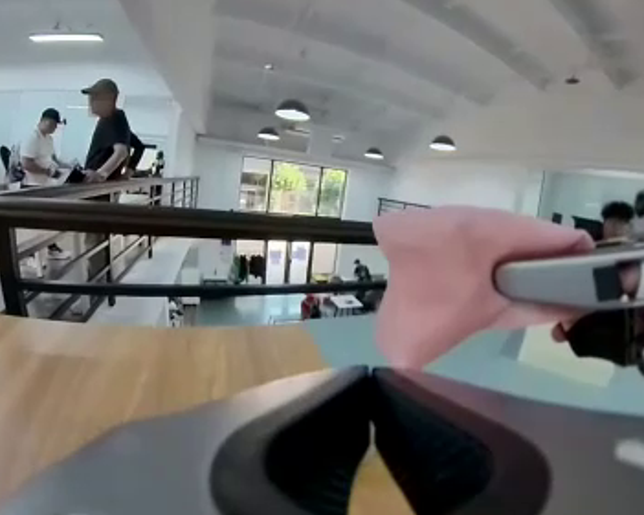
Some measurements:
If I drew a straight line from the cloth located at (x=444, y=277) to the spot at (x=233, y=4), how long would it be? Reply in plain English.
~4.88 meters
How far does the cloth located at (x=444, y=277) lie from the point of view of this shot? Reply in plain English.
That's 0.18 meters.
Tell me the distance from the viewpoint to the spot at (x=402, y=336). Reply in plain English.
Around 0.20 meters.
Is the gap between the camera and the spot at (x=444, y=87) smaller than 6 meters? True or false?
True
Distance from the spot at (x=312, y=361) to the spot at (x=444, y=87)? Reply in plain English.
approx 5.71 meters
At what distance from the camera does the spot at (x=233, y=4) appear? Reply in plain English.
The depth is 3.08 meters.
